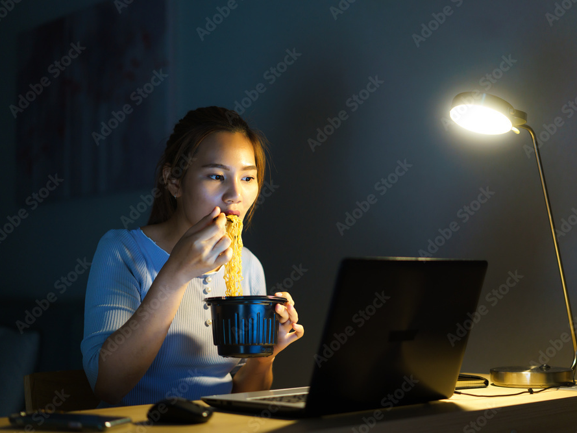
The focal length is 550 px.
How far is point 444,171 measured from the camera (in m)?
1.84

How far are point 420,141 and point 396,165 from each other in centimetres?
12

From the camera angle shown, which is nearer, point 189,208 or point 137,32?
point 189,208

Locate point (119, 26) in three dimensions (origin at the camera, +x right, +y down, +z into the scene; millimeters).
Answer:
(-878, -990, 2893)

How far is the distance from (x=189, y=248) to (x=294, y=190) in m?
1.09

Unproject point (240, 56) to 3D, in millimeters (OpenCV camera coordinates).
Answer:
(-215, -715, 2478)

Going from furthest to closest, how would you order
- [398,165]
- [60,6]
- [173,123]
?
[60,6] > [173,123] > [398,165]

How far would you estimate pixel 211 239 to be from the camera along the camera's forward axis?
4.02ft

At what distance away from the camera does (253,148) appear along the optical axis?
174cm

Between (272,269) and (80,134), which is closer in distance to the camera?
(272,269)

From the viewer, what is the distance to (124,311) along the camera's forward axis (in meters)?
1.43

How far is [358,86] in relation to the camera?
2.06m

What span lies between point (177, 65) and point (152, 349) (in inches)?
69.4

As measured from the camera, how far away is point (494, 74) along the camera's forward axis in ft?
5.71

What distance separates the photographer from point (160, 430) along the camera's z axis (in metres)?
0.75

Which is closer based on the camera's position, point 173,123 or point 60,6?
point 173,123

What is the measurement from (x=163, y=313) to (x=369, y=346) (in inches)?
23.2

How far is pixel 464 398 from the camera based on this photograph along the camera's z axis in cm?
108

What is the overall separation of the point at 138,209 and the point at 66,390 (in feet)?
4.75

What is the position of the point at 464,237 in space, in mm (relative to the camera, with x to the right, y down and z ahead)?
(568, 69, 1771)

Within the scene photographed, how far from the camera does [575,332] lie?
1.53m

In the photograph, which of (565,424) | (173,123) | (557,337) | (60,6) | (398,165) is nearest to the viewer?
(565,424)

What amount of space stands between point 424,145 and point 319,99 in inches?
19.5
